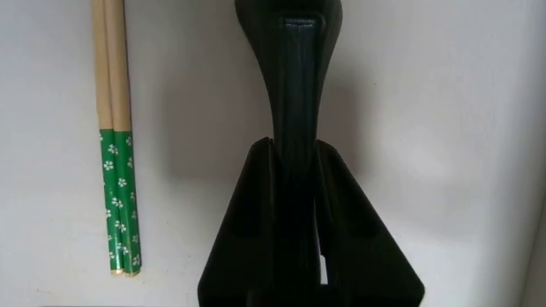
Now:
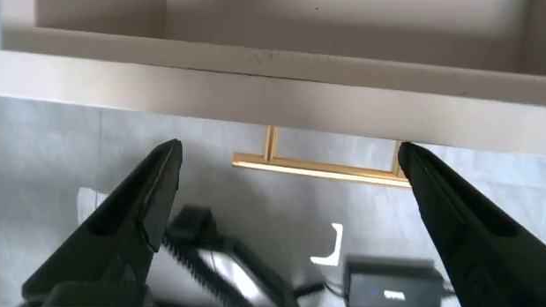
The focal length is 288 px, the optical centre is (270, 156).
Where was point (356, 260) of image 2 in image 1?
out of view
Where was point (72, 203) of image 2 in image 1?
out of view
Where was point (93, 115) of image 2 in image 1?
out of view
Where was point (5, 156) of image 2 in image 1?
out of view
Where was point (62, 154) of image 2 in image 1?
out of view
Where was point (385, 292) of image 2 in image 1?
out of view
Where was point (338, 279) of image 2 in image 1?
out of view
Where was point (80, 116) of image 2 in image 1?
out of view
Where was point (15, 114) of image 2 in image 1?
out of view
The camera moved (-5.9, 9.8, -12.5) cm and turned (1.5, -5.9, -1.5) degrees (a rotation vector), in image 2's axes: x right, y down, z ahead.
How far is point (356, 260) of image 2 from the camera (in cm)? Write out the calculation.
In image 1: out of view, so can't triangulate
Depth by eye ≈ 65.5 cm
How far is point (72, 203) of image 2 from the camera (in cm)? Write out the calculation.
In image 1: out of view, so can't triangulate
Depth by eye ≈ 70.8 cm
